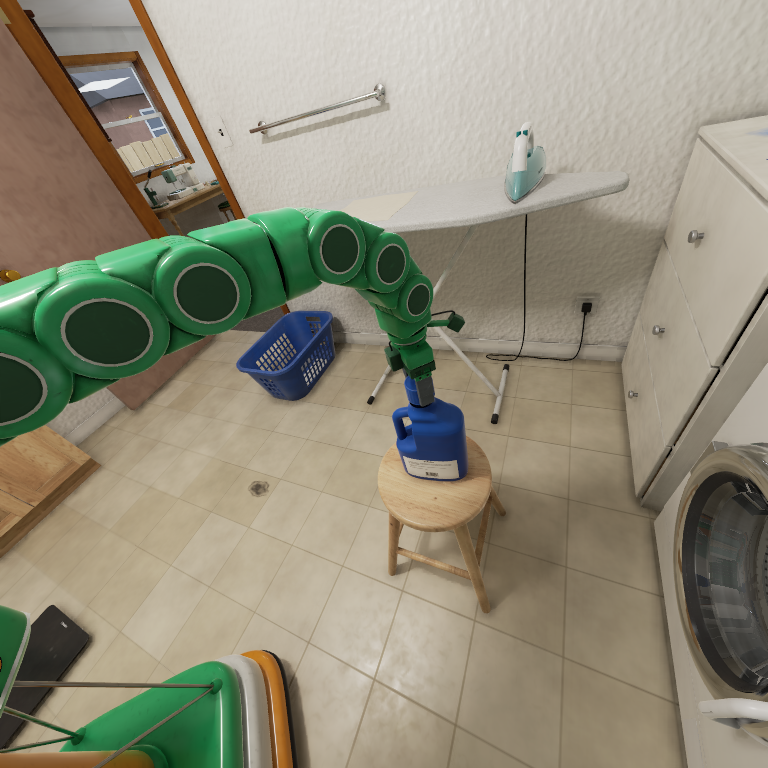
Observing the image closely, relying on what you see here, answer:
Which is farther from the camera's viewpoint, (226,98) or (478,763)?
(226,98)

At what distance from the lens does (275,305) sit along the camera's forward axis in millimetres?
358

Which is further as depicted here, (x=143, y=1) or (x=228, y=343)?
(x=228, y=343)

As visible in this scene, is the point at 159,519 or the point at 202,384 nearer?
the point at 159,519

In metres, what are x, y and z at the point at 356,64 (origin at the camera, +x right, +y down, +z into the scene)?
(-0.098, -1.133, 1.160)

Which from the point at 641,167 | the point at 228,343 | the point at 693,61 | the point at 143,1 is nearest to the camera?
the point at 693,61

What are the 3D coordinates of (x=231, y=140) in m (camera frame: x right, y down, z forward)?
(-0.713, -1.138, 1.528)

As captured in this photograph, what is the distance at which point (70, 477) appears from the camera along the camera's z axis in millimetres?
1730

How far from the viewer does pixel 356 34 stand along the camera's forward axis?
1.10 m

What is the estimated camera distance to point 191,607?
46.11 inches

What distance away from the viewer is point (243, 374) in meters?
2.20

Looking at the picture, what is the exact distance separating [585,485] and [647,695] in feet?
1.81

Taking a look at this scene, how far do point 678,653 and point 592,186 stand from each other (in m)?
1.17

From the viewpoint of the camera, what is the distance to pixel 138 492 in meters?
1.64

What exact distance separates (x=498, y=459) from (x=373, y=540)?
22.88 inches

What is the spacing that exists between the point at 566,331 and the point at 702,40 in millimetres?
952

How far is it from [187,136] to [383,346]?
4628 millimetres

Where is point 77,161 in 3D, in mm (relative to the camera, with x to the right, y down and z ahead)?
(-1697, -1232, 1810)

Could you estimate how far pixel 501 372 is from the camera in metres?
1.67

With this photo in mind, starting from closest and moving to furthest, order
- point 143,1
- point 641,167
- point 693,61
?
point 693,61 < point 641,167 < point 143,1

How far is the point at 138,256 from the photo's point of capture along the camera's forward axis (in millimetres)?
272

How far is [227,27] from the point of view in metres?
1.23

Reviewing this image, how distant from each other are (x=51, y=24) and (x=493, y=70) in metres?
4.70
